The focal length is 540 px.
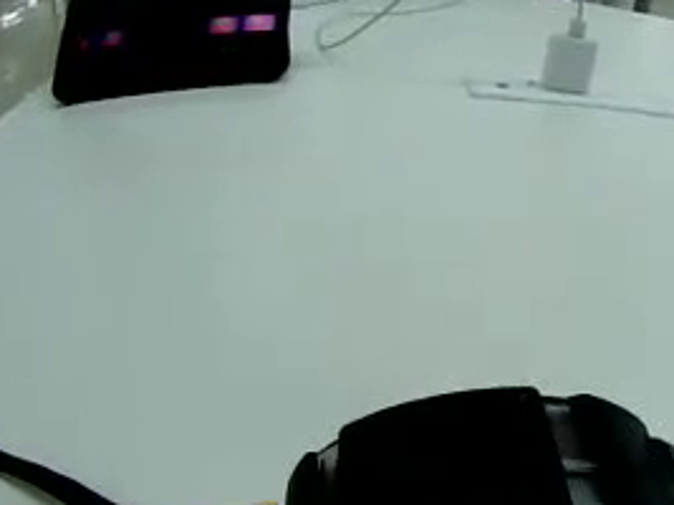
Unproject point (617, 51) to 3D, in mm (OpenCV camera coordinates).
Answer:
(355, -276, 603)

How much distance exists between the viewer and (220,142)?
370 mm

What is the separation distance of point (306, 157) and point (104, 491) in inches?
9.36

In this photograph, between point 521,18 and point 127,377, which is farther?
point 521,18

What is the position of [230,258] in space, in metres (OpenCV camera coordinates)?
(-0.053, 0.003, 0.263)

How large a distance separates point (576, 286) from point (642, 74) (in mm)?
440

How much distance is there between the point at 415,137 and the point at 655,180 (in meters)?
0.172

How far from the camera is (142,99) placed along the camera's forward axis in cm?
45.1

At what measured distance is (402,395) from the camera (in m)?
0.192

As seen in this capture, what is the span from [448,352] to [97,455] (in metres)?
0.145

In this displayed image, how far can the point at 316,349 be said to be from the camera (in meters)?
0.212

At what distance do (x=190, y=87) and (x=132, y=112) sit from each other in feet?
0.193

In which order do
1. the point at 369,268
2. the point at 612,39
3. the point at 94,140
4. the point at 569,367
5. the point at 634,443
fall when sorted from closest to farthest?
the point at 634,443 < the point at 569,367 < the point at 369,268 < the point at 94,140 < the point at 612,39

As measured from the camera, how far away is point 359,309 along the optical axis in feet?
0.753

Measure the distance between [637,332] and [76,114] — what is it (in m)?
0.471

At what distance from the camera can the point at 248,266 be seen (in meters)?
0.257

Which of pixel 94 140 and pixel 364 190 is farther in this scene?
pixel 94 140

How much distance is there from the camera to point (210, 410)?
19.0 cm

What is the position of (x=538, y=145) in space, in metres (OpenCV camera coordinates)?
(0.142, -0.079, 0.357)

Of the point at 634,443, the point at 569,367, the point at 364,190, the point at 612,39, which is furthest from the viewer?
the point at 612,39

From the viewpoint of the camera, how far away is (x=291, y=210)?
0.295 metres

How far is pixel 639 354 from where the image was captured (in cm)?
19.8

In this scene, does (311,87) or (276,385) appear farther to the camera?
(311,87)
